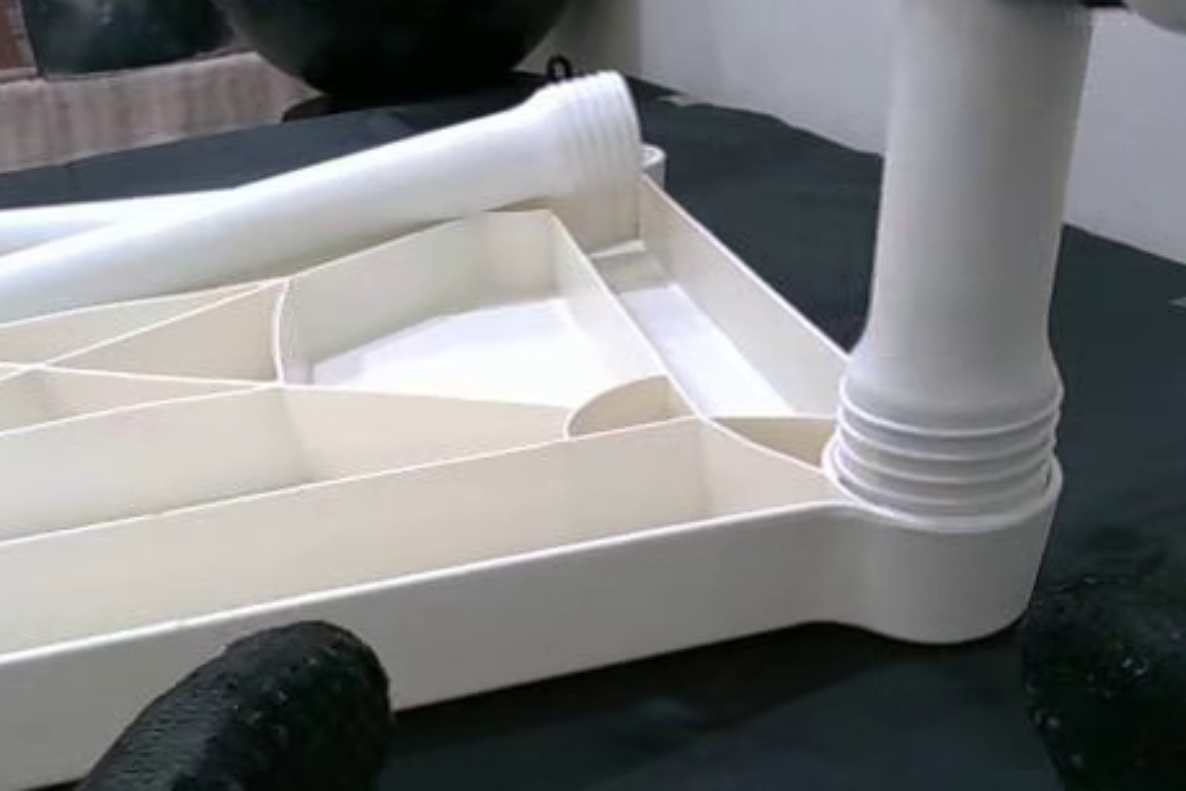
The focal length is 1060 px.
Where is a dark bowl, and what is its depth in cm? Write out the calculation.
Pixel: (399, 40)
Edge pixels: (240, 33), (555, 25)
Span in pixels = √((555 − 240)² + (33 − 25)²) = 315 px
Actual span ≈ 25.1 cm
Depth = focal length × actual span ÷ span in pixels = 1060 × 25.1 ÷ 315 = 84.5 cm
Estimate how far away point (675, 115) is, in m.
0.78
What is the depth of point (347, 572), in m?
0.25
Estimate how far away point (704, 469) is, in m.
0.27
